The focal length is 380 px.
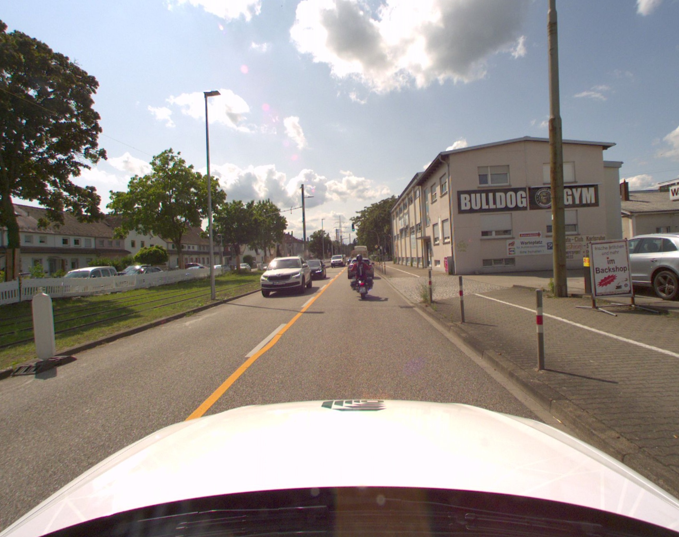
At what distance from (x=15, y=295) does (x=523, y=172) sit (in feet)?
88.2

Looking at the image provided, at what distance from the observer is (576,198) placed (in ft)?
75.3

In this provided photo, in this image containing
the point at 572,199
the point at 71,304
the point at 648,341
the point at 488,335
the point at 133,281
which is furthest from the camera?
the point at 133,281

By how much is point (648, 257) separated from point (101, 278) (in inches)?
988

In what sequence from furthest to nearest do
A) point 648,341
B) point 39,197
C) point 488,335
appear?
1. point 39,197
2. point 488,335
3. point 648,341

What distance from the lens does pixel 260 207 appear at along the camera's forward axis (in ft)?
216

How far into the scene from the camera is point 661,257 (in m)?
9.39

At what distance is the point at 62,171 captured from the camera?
1897cm

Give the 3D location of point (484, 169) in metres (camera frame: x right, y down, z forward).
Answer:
(8.98, -6.08, 23.18)

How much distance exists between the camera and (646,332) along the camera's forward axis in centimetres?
612

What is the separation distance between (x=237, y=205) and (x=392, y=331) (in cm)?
4197

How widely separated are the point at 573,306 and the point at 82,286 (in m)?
22.5

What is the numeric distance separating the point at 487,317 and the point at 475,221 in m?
16.3

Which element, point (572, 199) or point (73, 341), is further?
point (572, 199)

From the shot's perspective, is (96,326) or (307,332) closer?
(307,332)

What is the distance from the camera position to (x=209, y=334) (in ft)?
27.3

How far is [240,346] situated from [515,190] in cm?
2136

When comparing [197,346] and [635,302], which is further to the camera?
[635,302]

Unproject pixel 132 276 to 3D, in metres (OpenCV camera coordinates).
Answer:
(-13.49, 0.51, 25.28)

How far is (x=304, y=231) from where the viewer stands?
44135 millimetres

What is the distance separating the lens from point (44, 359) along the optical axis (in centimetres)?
647

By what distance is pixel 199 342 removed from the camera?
7485mm

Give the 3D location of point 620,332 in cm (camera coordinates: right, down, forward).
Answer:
(464, 103, 620)
